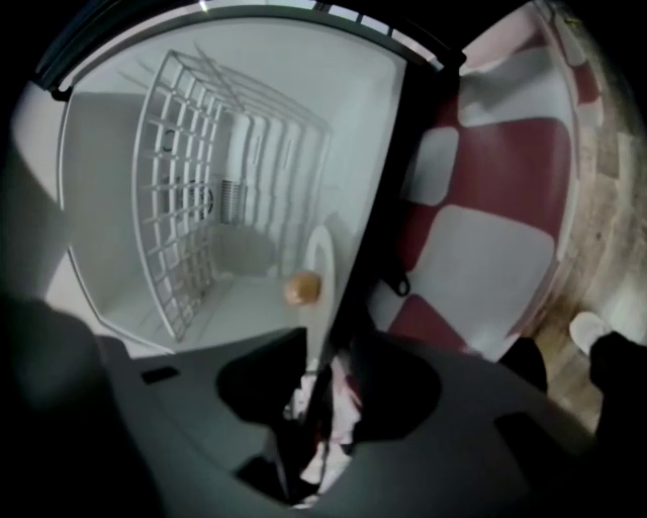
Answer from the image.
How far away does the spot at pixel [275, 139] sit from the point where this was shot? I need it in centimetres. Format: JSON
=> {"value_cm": 22.8}
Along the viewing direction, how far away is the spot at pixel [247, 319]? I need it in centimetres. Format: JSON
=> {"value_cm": 23.6}
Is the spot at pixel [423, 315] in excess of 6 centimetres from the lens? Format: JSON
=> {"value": true}
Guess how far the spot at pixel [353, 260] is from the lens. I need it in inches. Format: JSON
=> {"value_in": 5.0}
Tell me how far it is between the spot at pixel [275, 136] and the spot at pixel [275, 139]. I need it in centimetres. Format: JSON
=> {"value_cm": 0.6}
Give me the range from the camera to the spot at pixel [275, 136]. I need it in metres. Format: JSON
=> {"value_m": 0.225}
